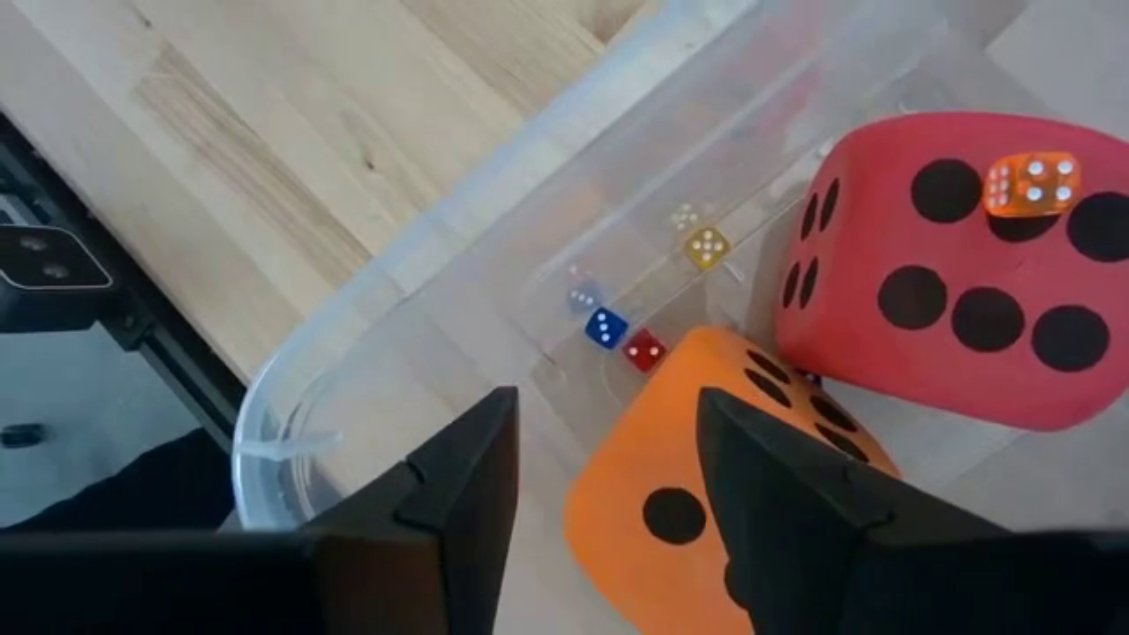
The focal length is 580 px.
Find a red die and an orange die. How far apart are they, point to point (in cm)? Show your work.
Red die: at (955, 307), depth: about 14.8 cm
Orange die: at (1032, 184), depth: about 13.2 cm
Offset in the image plane: about 2.9 cm
Depth offset = 14.8 - 13.2 = 1.6 cm
Straight-line distance = sqrt(offset in the image plane^2 + depth offset^2) = sqrt(2.9^2 + 1.6^2) = 3.3 cm
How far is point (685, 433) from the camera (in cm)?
15.8
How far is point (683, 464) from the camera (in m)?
0.158
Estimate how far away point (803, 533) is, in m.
0.070
